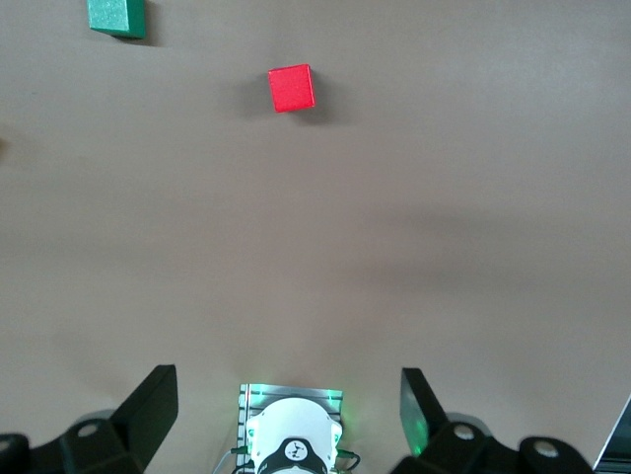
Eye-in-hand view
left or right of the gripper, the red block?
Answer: left
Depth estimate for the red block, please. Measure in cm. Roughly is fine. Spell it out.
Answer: forty-eight centimetres
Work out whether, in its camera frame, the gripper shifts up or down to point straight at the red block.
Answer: up
